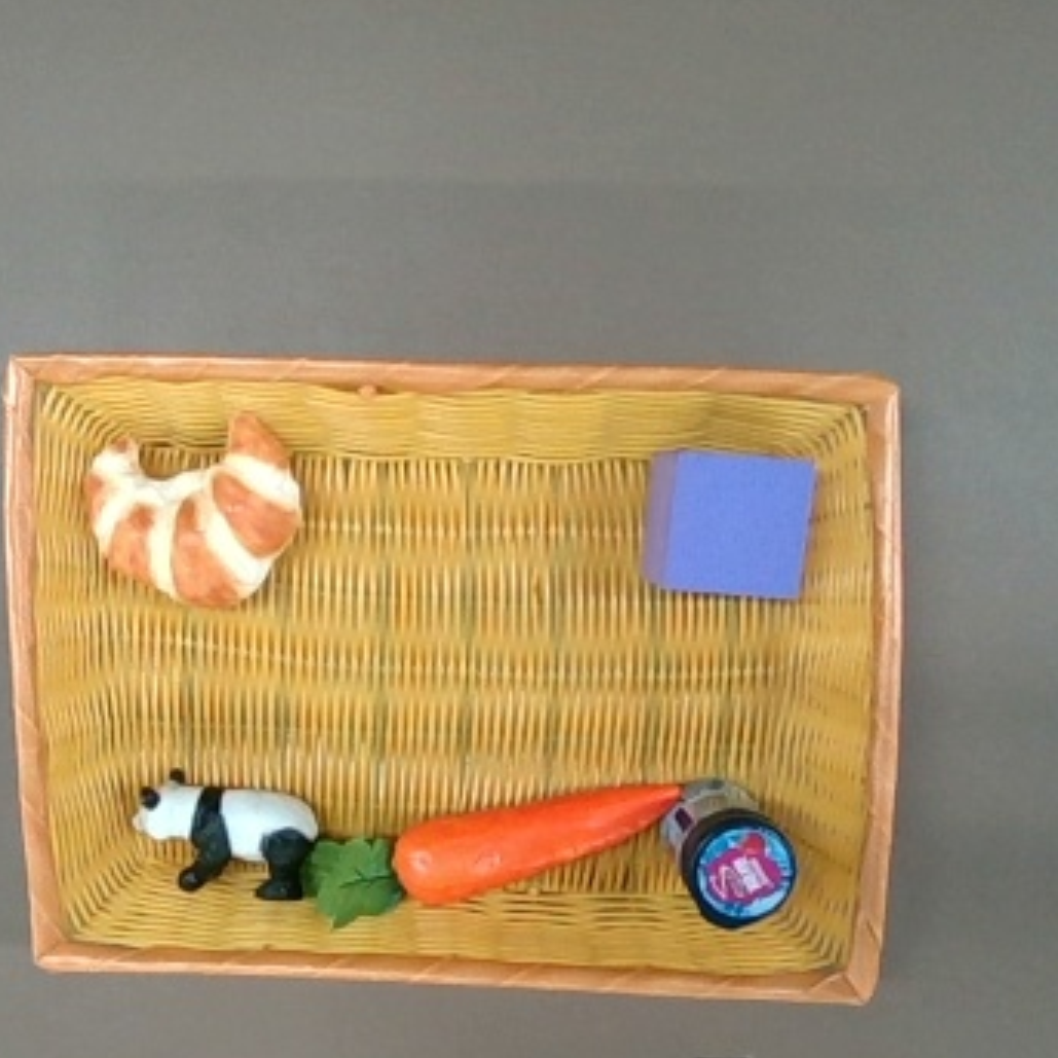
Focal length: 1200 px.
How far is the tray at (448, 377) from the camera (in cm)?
54.0
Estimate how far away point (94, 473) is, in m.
0.56
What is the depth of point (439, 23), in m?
0.56
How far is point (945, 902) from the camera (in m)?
0.61
